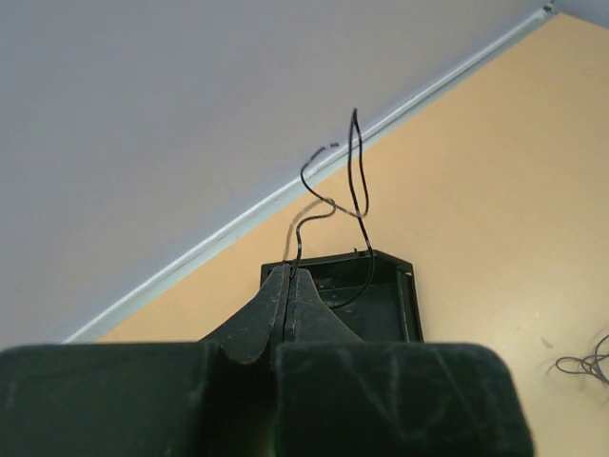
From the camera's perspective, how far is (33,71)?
0.33 meters

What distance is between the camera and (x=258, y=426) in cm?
6.3

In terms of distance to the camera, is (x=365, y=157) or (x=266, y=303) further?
(x=365, y=157)

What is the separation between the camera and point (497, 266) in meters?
0.46

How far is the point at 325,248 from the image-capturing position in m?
0.53

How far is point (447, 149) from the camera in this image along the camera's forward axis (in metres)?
0.56

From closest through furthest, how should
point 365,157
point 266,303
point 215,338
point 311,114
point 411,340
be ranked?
1. point 215,338
2. point 266,303
3. point 411,340
4. point 311,114
5. point 365,157

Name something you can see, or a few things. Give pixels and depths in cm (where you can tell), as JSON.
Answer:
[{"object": "black bin", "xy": [385, 298], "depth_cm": 47.0}, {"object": "single thin black wire", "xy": [357, 182]}]

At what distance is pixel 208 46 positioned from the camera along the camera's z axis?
0.40 metres

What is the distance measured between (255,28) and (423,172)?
30.4 cm

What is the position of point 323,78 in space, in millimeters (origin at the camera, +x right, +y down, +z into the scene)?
(22, -213, 508)

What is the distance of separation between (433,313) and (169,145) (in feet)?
1.25

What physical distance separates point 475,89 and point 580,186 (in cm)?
22.8

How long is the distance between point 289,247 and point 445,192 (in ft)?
0.78

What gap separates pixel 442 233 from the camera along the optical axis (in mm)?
497

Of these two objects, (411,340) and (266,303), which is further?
(411,340)

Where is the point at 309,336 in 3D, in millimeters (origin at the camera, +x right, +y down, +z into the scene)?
(1, 22, 80)

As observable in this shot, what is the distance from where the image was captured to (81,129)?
1.259ft
